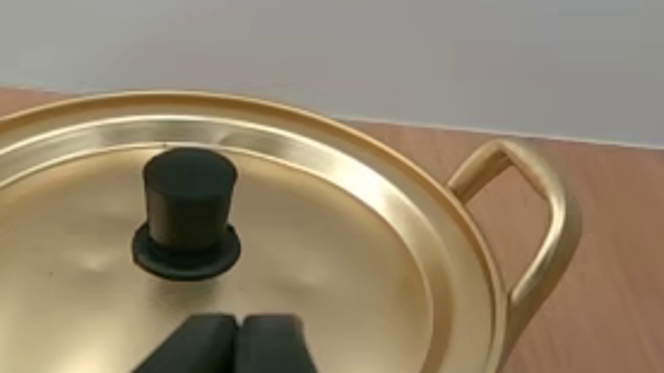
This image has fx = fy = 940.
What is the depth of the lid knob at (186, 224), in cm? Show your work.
True size ≈ 3.2 cm
Edge pixels: (186, 147), (186, 280)
Apparent size = 280 − 147 = 133 px
Distance = focal length × true size ÷ apparent size = 940 × 3.2 ÷ 133 = 22.6 cm
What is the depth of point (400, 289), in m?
0.242
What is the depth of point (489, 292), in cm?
23.9
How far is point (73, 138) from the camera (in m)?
0.271
